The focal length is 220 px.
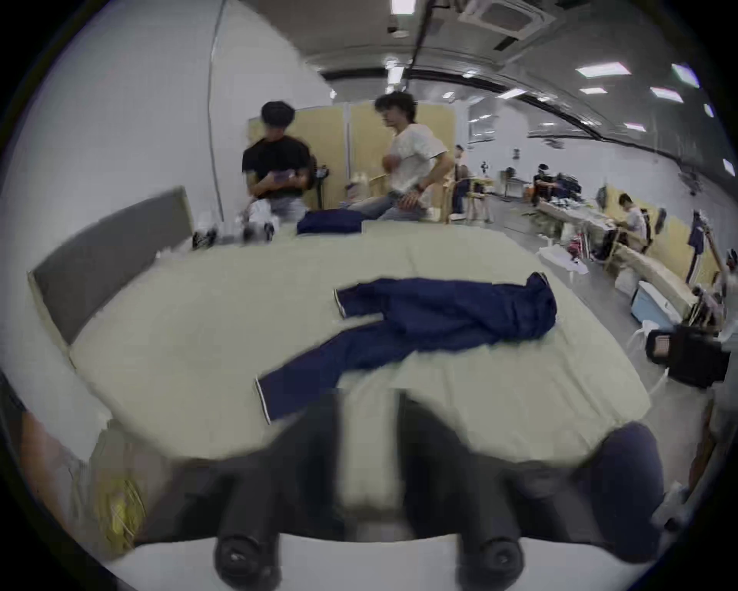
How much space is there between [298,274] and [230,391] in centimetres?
40.6

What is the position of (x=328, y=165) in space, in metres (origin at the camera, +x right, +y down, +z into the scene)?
(-0.377, -1.236, 1.799)

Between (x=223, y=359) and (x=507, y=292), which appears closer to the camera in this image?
(x=223, y=359)

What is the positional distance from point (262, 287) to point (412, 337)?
1.437 ft

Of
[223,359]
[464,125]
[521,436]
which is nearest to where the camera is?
[521,436]

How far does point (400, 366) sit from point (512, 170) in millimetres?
7669

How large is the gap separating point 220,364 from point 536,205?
5107mm

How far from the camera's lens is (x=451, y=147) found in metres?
1.606

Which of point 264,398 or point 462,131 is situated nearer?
point 264,398

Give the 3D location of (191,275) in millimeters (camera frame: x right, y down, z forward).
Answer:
(-703, -85, 679)

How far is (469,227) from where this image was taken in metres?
1.106

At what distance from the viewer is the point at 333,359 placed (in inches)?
14.13

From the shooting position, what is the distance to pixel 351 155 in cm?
178.5

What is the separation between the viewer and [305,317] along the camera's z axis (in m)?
0.466

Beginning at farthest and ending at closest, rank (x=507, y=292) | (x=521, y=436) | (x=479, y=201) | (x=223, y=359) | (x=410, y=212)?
(x=479, y=201) → (x=410, y=212) → (x=507, y=292) → (x=223, y=359) → (x=521, y=436)

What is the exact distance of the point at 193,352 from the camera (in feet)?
1.191

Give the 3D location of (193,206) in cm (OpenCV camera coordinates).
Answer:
(-128.6, -66.6, 117.7)

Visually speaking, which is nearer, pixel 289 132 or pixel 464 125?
pixel 289 132

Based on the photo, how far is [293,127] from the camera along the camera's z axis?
1.576 m

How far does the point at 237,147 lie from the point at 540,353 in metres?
2.489

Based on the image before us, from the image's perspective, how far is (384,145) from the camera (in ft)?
5.628

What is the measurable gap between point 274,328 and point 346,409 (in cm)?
24.1

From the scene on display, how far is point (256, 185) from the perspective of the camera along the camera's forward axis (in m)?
1.187
